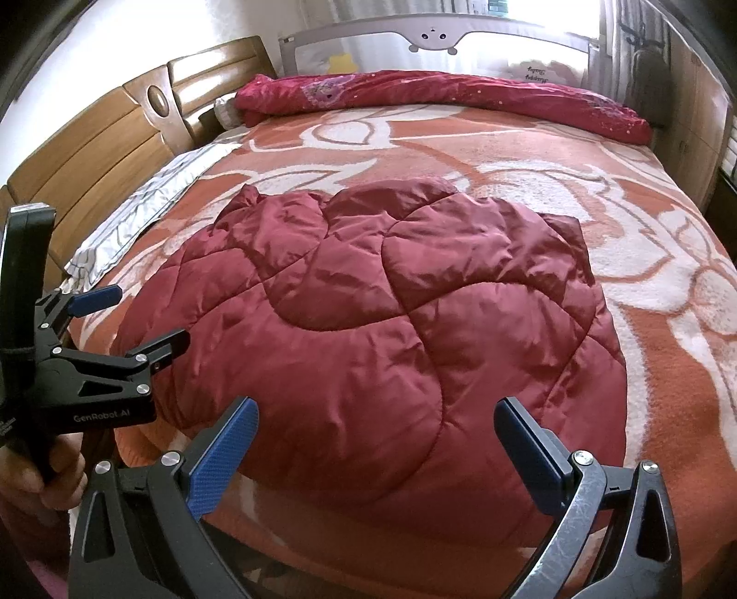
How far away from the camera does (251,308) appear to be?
0.208 m

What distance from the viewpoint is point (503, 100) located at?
0.705 metres

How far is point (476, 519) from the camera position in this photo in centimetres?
11.9

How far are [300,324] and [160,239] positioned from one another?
61.2 cm

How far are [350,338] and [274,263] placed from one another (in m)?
0.111

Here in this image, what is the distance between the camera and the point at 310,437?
145 mm

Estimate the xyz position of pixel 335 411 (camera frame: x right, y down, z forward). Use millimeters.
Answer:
(-21, 52, 149)

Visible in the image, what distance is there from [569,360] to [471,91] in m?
1.025

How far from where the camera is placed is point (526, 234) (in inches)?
8.37

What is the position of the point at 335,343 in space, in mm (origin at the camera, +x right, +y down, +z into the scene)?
(-24, 17, 173)

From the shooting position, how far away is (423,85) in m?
0.773

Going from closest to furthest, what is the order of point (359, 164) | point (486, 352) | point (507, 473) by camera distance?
point (507, 473) < point (486, 352) < point (359, 164)

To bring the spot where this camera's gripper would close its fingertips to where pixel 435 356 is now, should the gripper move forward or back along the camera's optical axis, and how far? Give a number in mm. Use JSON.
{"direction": "forward", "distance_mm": 36}

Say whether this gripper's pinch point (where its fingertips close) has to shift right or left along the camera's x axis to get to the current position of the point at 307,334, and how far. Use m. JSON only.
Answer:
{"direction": "left", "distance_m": 0.044}

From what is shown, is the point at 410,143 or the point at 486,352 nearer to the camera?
the point at 486,352

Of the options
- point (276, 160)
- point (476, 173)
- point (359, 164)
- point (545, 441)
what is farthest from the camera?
point (276, 160)

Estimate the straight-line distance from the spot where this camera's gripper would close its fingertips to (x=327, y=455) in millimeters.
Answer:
50

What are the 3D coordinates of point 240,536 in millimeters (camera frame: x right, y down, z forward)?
(-153, 251, 224)

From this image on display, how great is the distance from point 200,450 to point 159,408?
18.2 centimetres

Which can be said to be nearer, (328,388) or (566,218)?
(328,388)

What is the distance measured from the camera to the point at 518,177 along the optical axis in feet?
1.472

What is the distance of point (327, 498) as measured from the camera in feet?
0.470

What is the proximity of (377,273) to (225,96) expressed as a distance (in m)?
1.472

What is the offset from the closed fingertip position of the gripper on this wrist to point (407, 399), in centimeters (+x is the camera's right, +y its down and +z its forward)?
(1.7, 0.9, 2.2)

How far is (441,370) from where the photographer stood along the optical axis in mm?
160

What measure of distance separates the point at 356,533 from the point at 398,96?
1185 millimetres
